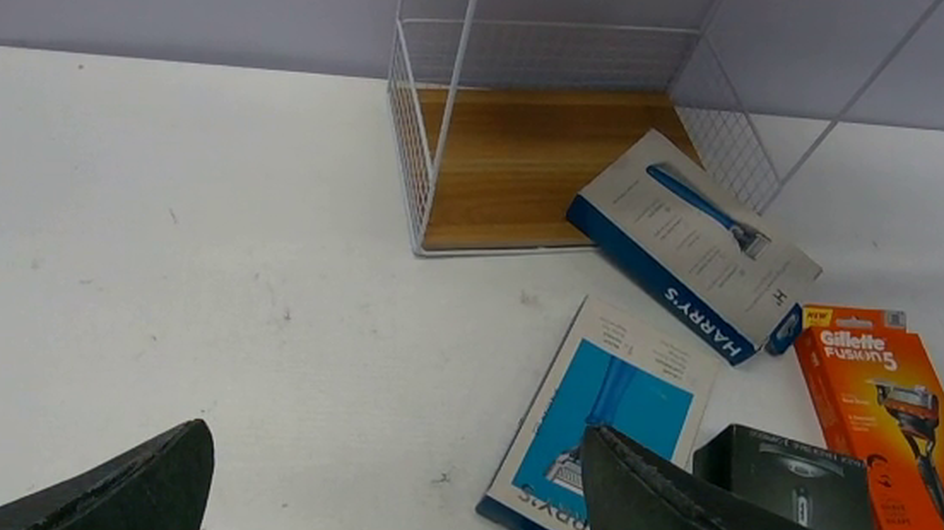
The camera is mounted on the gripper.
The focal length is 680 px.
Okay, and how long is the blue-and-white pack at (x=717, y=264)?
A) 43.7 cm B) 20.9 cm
B) 20.9 cm
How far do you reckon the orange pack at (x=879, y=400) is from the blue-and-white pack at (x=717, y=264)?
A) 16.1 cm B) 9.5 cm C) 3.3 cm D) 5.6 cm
A) 16.1 cm
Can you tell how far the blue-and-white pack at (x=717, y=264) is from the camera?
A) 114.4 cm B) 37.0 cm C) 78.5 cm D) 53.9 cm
D) 53.9 cm
